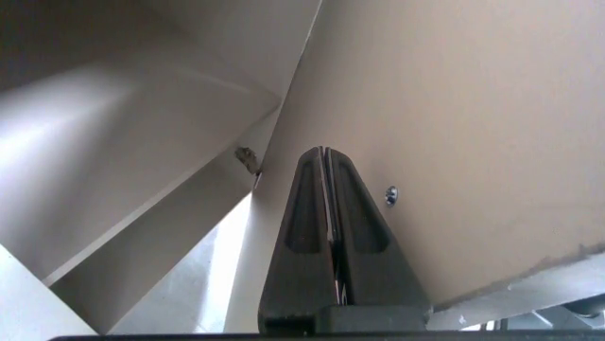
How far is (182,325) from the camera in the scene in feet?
2.06

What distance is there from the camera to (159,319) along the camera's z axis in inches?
24.13

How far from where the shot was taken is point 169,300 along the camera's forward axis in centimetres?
62.5
